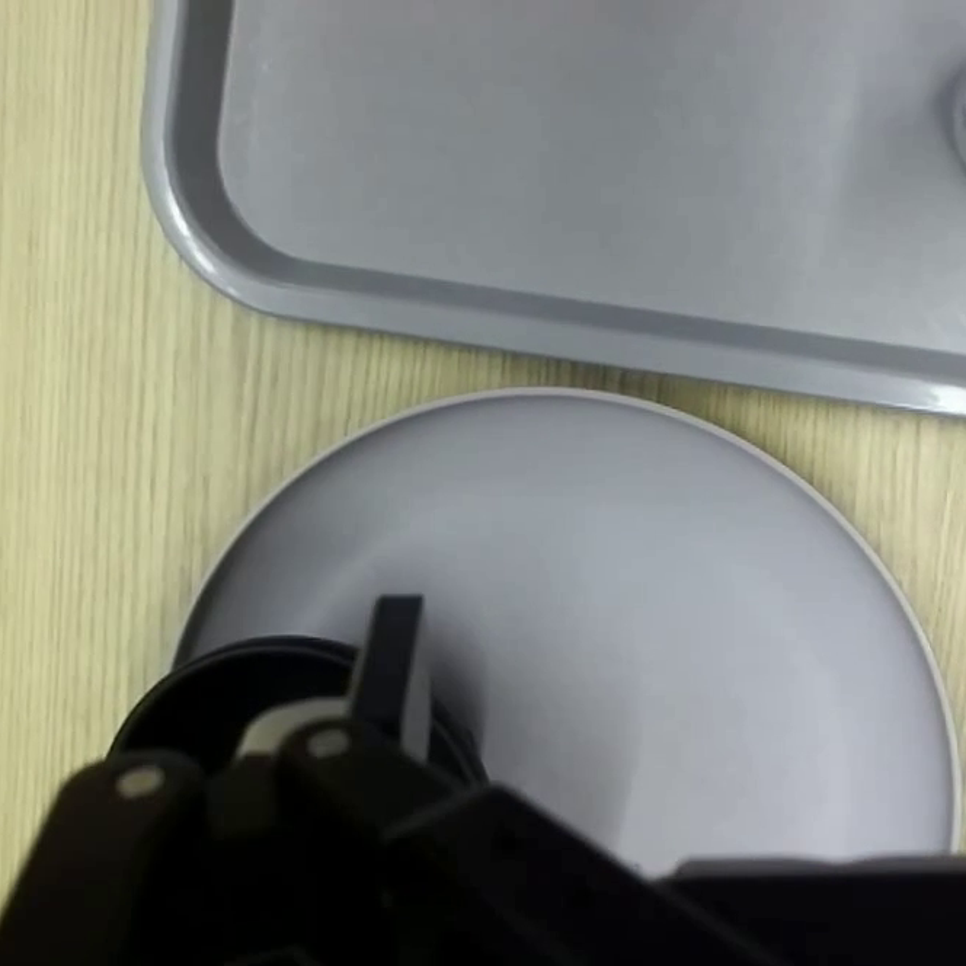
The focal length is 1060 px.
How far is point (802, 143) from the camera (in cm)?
33.2
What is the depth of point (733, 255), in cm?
33.8
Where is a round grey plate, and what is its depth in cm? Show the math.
Pixel: (681, 652)
Opposite edges: (302, 471), (958, 780)
Span in the image = √((958 - 302)² + (780 - 471)²) = 725 px
True span ≈ 23.2 cm
Depth = focal length × true span / span in the image = 1060 × 23.2 / 725 = 33.9 cm
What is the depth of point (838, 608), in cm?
33.8
